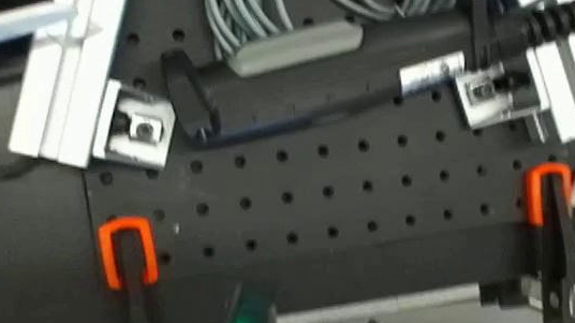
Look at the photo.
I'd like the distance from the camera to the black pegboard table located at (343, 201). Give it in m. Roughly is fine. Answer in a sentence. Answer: The black pegboard table located at (343, 201) sits 0.56 metres from the camera.
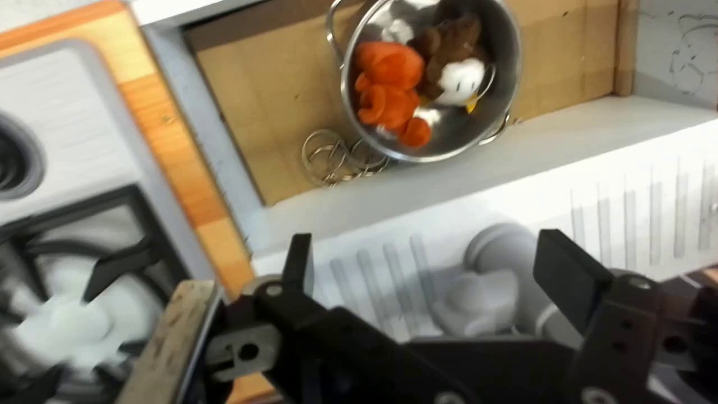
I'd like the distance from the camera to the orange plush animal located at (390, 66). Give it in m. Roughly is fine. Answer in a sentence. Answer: The orange plush animal located at (390, 66) sits 0.28 metres from the camera.
